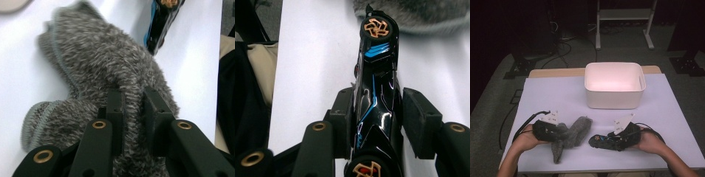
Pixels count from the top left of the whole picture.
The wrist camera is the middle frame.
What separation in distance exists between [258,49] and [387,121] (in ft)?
0.973

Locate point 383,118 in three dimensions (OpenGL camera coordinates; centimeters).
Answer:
(1.5, -1.5, -7.7)

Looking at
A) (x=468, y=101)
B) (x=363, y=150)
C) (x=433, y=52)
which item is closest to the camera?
(x=363, y=150)

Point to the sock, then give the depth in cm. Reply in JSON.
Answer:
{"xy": [416, 11], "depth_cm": 18.8}

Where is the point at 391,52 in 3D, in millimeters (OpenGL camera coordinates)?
(22, 20, -88)

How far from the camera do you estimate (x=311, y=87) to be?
162 mm

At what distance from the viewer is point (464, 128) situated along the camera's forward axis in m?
0.061

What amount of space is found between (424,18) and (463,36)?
0.168 ft

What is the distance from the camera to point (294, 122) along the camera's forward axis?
14.9 cm

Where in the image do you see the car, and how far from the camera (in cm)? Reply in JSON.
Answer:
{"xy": [376, 74], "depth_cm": 8.4}

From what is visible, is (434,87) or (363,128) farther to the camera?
(434,87)

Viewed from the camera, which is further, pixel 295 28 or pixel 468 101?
pixel 295 28

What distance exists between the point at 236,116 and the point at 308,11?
0.541 feet

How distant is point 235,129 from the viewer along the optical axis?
0.214m

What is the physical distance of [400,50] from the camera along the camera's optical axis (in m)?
0.176

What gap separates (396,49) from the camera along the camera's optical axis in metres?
0.089

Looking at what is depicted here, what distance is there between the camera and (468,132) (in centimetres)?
5.8

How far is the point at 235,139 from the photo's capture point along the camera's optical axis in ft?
0.698

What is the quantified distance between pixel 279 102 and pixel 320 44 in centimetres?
7.5
